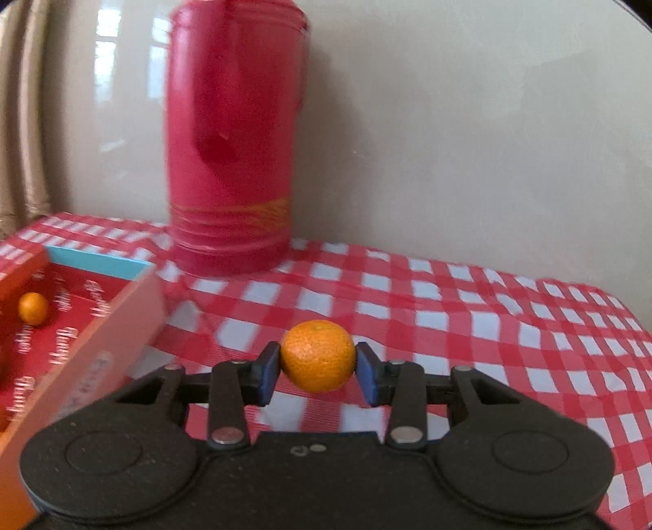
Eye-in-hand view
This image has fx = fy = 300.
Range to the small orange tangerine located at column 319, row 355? 12.0 centimeters
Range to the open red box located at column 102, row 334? 15.6 centimeters
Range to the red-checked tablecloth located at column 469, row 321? 26.6 centimeters
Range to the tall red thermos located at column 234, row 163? 25.8 centimeters
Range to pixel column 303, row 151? 38.1 centimeters
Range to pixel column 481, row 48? 26.1 centimeters
